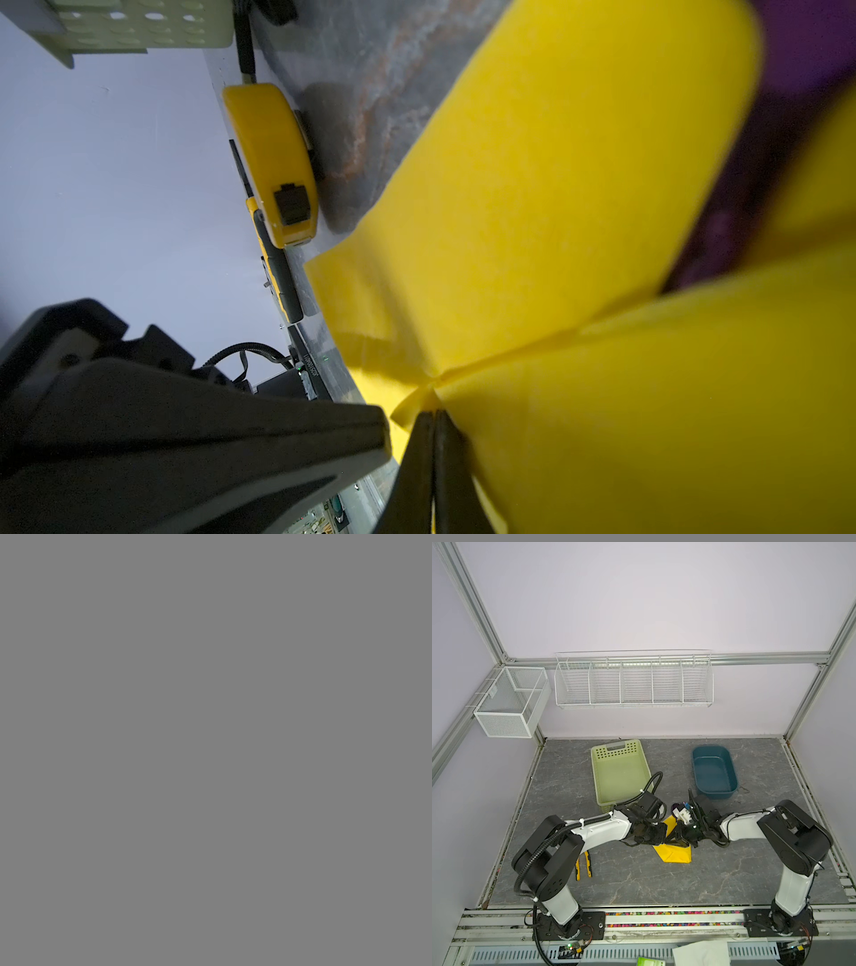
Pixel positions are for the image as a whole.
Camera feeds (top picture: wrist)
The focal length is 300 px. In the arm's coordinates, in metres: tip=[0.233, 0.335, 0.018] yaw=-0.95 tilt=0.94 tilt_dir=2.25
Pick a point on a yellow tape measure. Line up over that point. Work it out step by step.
Yellow tape measure: at (272, 161)
Going straight down, the gripper lands at: (428, 428)
Gap right in the picture ~ -0.078 m
Gap up in the picture ~ 0.065 m
Picture right, in the arm's axes = (cos(yaw), sin(yaw)) = (cos(-0.95), sin(-0.95)) = (0.582, -0.813)
Picture up, in the arm's axes = (-sin(yaw), cos(yaw)) = (0.813, 0.582)
Move = gap right * picture right + gap up * picture up = -0.078 * (0.582, -0.813) + 0.065 * (0.813, 0.582) = (0.007, 0.101) m
Goal = tip + move = (0.233, 0.335) + (0.007, 0.101) = (0.240, 0.436) m
Distance to move = sqrt(0.007**2 + 0.101**2) = 0.101 m
Lined up before the move (within 0.02 m)? 0.101 >= 0.02, so no
